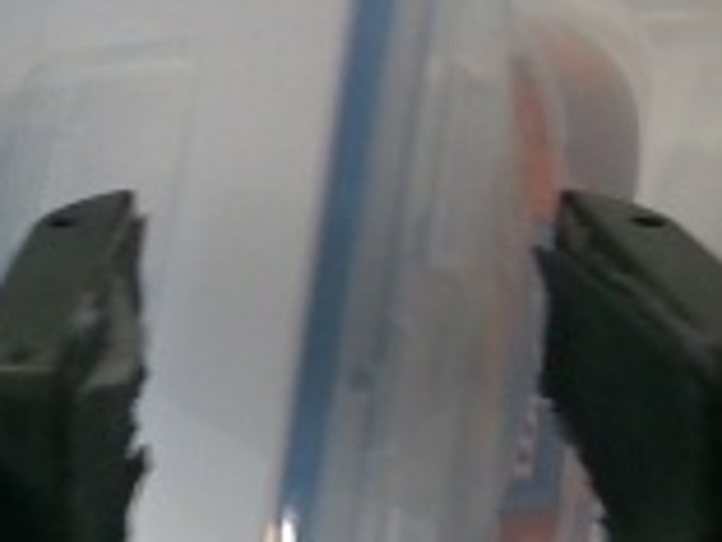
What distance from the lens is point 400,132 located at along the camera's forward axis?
8.5 centimetres

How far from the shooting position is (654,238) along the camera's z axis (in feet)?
0.302

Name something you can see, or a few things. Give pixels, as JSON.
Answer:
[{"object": "container", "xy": [141, 57]}]

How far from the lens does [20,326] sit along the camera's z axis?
2.88 inches

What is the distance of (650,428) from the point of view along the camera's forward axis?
0.264 feet

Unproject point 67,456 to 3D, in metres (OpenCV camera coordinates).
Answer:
(-0.021, 0.013, 0.069)

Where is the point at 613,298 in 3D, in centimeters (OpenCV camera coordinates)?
(2.1, 0.2, 8.5)

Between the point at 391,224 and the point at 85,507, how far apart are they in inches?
1.31

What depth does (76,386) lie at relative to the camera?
70 mm

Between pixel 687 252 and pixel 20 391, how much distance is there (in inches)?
2.23

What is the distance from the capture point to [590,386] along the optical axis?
91 mm

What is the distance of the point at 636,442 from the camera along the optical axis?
8.3 centimetres

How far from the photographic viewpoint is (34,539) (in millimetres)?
70
